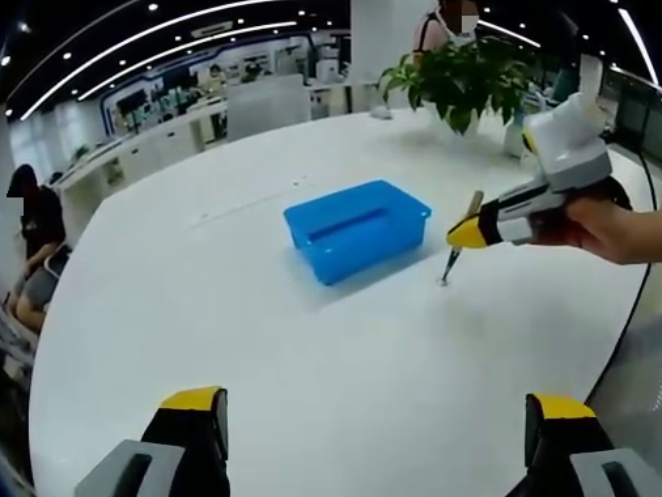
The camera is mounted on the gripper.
Query: Give a pixel on the round white table, and its distance along the optical axis in cm.
Result: x=274, y=339, 28.6 cm
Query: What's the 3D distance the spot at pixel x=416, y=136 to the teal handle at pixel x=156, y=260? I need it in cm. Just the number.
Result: not found
Query: Say the depth of the spot at pixel x=415, y=21. I need it in cm. Just the number.
Result: 185.1
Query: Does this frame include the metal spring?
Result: no
